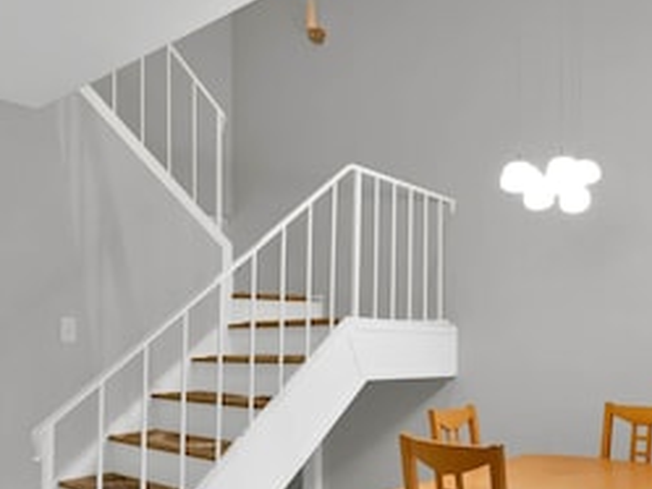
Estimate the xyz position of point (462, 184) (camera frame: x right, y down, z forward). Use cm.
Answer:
(78, -32, 417)

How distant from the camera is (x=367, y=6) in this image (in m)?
4.83

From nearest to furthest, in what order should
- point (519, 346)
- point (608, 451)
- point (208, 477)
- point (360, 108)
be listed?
point (208, 477) → point (608, 451) → point (519, 346) → point (360, 108)

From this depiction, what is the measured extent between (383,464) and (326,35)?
2.84 metres

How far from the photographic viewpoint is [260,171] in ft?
17.5

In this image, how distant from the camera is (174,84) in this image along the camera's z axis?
4.96 meters

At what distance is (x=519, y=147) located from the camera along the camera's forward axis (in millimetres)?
3955

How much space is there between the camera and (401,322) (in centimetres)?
364

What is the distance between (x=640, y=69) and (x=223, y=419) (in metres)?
2.55

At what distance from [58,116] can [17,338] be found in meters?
1.08

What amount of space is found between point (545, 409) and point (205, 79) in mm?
3392

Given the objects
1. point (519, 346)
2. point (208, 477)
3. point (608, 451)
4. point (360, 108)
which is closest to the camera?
point (208, 477)

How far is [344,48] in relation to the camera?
16.2ft

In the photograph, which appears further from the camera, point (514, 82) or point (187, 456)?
point (514, 82)

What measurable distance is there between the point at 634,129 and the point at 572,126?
335 mm

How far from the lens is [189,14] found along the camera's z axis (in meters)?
2.50

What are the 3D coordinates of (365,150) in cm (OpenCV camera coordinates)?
(26, -57, 468)

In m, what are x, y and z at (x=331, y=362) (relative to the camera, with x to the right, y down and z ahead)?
(0.03, 0.53, 3.12)

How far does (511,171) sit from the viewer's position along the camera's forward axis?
274 centimetres

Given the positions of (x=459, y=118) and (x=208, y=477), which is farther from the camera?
(x=459, y=118)

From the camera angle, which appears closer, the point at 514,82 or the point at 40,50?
the point at 40,50

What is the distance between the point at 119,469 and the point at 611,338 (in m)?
2.44

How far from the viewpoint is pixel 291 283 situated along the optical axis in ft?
16.5
